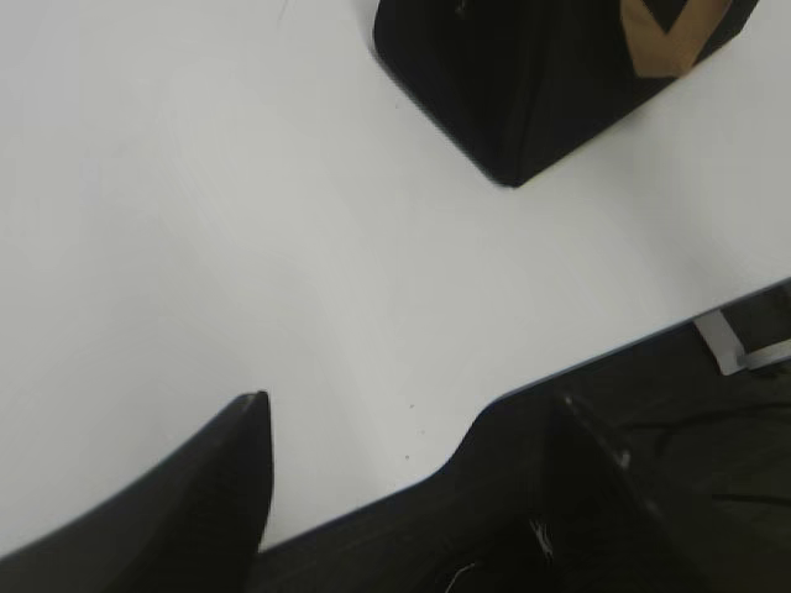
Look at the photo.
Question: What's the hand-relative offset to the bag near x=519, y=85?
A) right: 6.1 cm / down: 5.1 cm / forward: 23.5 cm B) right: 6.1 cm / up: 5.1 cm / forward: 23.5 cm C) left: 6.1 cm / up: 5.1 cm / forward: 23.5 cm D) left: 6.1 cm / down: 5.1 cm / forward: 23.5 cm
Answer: B

